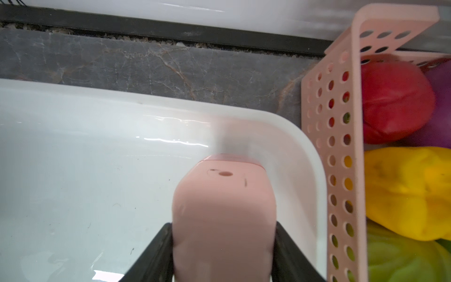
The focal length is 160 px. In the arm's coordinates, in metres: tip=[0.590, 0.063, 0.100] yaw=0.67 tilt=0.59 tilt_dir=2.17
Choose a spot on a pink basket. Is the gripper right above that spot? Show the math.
Pink basket: at (386, 25)
Where the gripper would land: (221, 230)
Gap right in the picture ≈ 0.118 m
Gap up in the picture ≈ 0.131 m
Picture right, in the arm's axes = (cos(yaw), sin(yaw)) = (cos(0.67), sin(0.67)) = (0.784, 0.621)
Picture up, in the arm's axes = (-sin(yaw), cos(yaw)) = (-0.621, 0.784)
Move = gap right * picture right + gap up * picture up = 0.118 * (0.784, 0.621) + 0.131 * (-0.621, 0.784) = (0.011, 0.176) m
Goal = tip + move = (0.590, 0.063) + (0.011, 0.176) = (0.601, 0.239) m
Length of the move = sqrt(0.011^2 + 0.176^2) = 0.176 m
Lined up (within 0.02 m)? 0.176 >= 0.02, so no
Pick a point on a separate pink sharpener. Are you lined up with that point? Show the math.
Separate pink sharpener: at (224, 199)
Where the gripper would land: (221, 230)
Gap right in the picture ≈ 0.000 m
Gap up in the picture ≈ 0.022 m
Picture right, in the arm's axes = (cos(yaw), sin(yaw)) = (cos(0.67), sin(0.67)) = (0.784, 0.621)
Picture up, in the arm's axes = (-sin(yaw), cos(yaw)) = (-0.621, 0.784)
Move = gap right * picture right + gap up * picture up = 0.000 * (0.784, 0.621) + 0.022 * (-0.621, 0.784) = (-0.014, 0.017) m
Goal = tip + move = (0.590, 0.063) + (-0.014, 0.017) = (0.576, 0.080) m
Length of the move = sqrt((-0.014)^2 + 0.017^2) = 0.022 m
Lined up (within 0.02 m)? 0.022 >= 0.02, so no
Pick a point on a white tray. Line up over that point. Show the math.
White tray: at (99, 152)
Where the gripper would land: (221, 230)
Gap right in the picture ≈ -0.128 m
Gap up in the picture ≈ 0.046 m
Picture right, in the arm's axes = (cos(yaw), sin(yaw)) = (cos(0.67), sin(0.67)) = (0.784, 0.621)
Picture up, in the arm's axes = (-sin(yaw), cos(yaw)) = (-0.621, 0.784)
Move = gap right * picture right + gap up * picture up = -0.128 * (0.784, 0.621) + 0.046 * (-0.621, 0.784) = (-0.129, -0.043) m
Goal = tip + move = (0.590, 0.063) + (-0.129, -0.043) = (0.461, 0.020) m
Length of the move = sqrt((-0.129)^2 + (-0.043)^2) = 0.136 m
Lined up already (within 0.02 m)? 0.136 >= 0.02, so no
